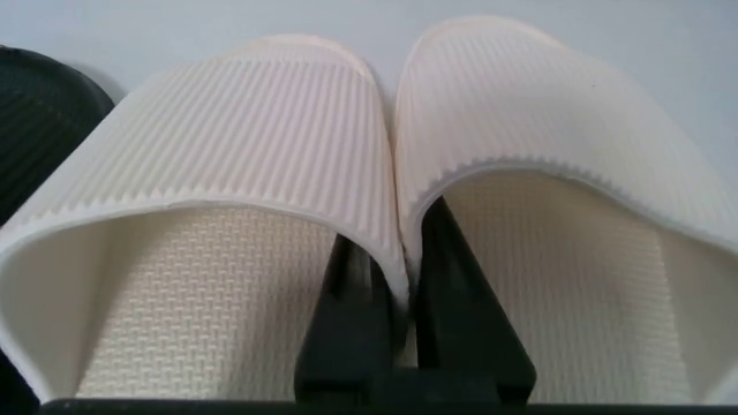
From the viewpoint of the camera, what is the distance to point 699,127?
0.673ft

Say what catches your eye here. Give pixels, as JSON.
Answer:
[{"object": "white slippers", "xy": [381, 150]}]
